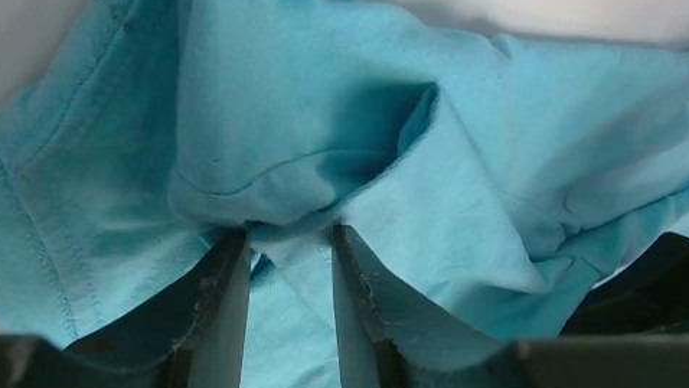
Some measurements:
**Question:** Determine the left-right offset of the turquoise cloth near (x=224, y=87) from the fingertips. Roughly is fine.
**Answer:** left by 0.01m

